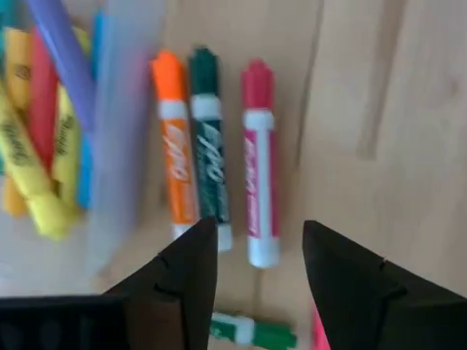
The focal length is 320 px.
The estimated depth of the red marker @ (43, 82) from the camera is 0.192 m.
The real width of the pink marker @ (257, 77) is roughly 0.017 m.
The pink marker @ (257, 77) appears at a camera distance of 0.176 m.
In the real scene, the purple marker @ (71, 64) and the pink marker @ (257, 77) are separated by 0.101 m, point to point.
